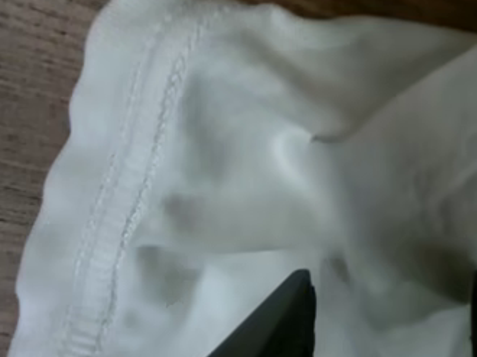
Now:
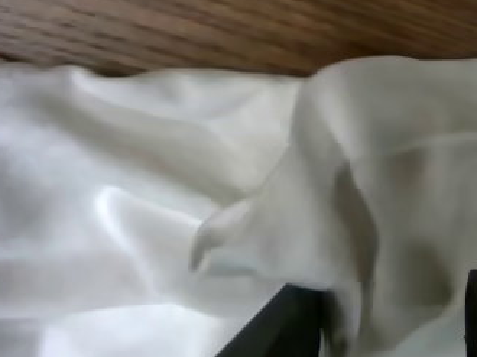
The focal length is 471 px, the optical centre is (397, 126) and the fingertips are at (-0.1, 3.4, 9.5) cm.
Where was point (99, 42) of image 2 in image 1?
out of view
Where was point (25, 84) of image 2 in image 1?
[234, 20]
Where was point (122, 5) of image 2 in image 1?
out of view
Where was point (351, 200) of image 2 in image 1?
out of view
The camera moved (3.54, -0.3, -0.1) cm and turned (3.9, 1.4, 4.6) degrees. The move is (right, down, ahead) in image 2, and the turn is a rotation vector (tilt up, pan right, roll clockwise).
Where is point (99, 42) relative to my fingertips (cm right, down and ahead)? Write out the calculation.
Match in image 1: out of view, so can't triangulate
Depth by eye ≈ 9.8 cm
Right of the camera = (x − centre x) × depth / focal length = (99 − 397) × 9.8 / 471 = -6.2 cm
Down from the camera = (y − centre y) × depth / focal length = (42 − 126) × 9.8 / 471 = -1.7 cm
Offset = (right, down, depth) − fingertips = (-6.2, -1.7, 9.8) − (-0.1, 3.4, 9.5) = (-6.1, -5.1, 0.3) cm
Between the fingers? no
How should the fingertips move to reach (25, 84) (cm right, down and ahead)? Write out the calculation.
Match in image 1: (234, 20)
Lens distortion: small
Corrected for the turn = (234, 20) rotated by (-3.9, -1.4, -4.6) degrees = (216, 66)
Disparity in x = 216 − 25 = 191 px
Pixels from centre = 216 − 397 = -181 px
Depth = (focal length × move right − pixels from centre × move ahead) / disparity = (471 × 3.54 − (-181) × (-0.1)) / 191 = (1667.34 − 18.1) / 191 = 1649.24 / 191 = 8.6 cm
Right of the camera = (x − centre x) × depth / focal length = (25 − 397) × 8.6 / 471 = -6.8 cm
Down from the camera = (y − centre y) × depth / focal length = (84 − 126) × 8.6 / 471 = -0.8 cm
Offset = (right, down, depth) − fingertips = (-6.8, -0.8, 8.6) − (-0.1, 3.4, 9.5) = (-6.7, -4.2, -0.9) cm
Between the fingers? no
